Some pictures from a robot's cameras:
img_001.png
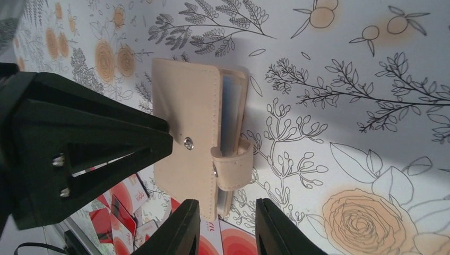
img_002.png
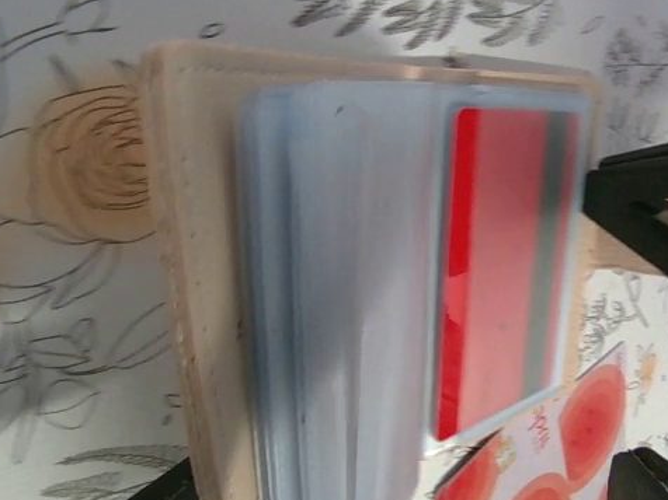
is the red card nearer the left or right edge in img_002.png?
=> right
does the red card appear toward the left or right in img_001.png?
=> left
